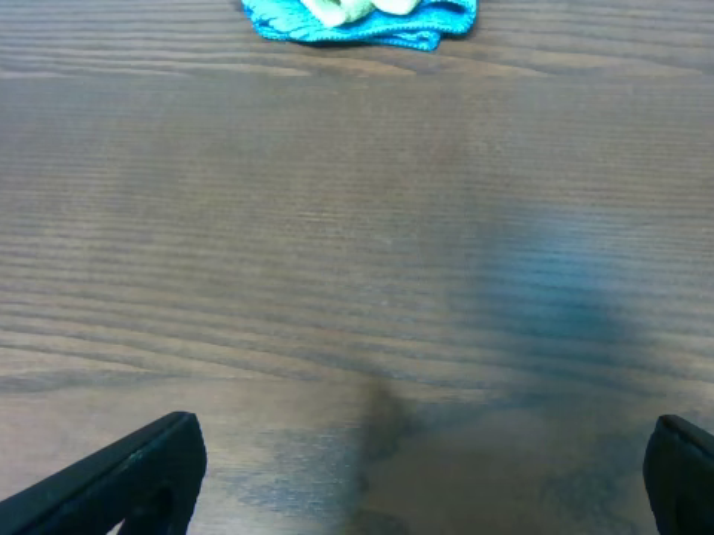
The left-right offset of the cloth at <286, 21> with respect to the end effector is 8 cm left.
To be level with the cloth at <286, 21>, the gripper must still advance 24 cm.
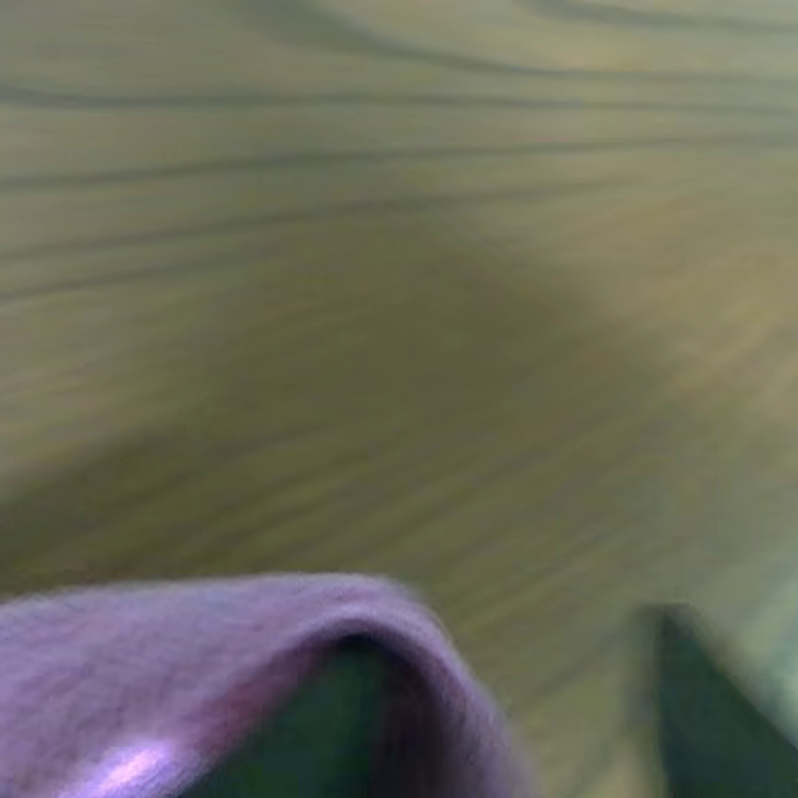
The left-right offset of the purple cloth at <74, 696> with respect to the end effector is 8 cm left.
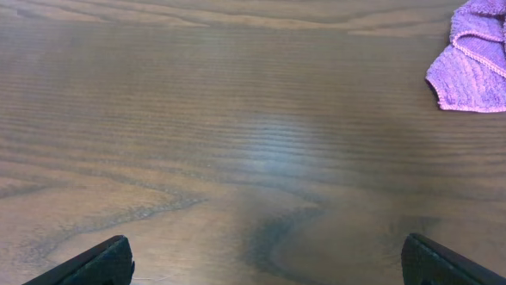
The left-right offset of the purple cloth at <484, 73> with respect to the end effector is 19 cm right.
